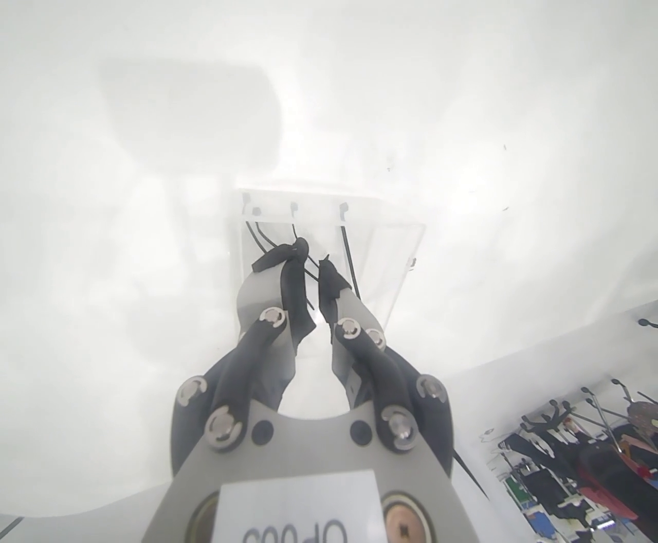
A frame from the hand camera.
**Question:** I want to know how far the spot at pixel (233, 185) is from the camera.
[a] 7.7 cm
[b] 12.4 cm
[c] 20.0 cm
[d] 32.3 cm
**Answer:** [b]

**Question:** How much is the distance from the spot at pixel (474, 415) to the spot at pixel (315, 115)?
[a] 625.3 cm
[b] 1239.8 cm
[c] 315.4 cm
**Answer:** [c]

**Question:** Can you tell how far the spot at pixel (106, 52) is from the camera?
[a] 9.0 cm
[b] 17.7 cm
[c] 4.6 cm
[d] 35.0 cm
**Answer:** [a]

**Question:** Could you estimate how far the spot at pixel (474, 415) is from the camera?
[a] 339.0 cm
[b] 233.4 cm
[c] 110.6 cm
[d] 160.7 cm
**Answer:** [b]

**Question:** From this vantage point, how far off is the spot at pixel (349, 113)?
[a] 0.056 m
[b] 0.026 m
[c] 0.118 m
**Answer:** [c]

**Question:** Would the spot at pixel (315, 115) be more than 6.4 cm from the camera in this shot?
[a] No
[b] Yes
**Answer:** [b]

